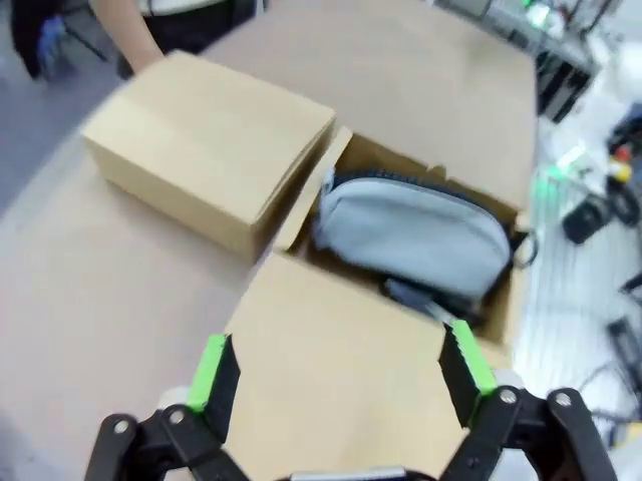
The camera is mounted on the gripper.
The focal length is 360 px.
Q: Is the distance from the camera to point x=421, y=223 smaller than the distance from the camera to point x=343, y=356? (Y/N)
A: N
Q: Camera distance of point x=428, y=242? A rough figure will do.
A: roughly 355 mm
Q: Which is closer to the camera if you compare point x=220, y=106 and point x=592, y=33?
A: point x=220, y=106
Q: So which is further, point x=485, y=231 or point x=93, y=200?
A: point x=93, y=200
